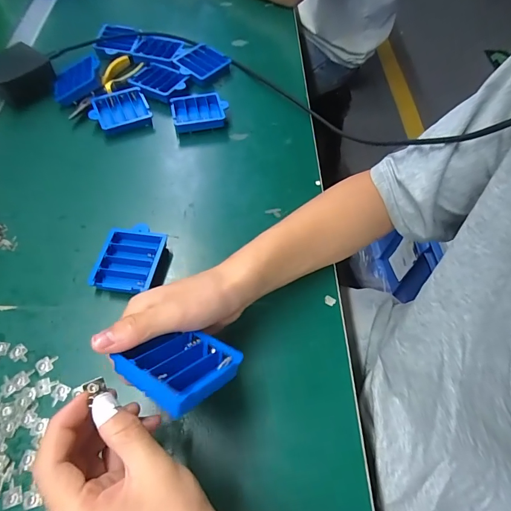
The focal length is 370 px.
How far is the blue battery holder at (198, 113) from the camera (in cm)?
52.0
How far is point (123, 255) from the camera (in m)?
0.383
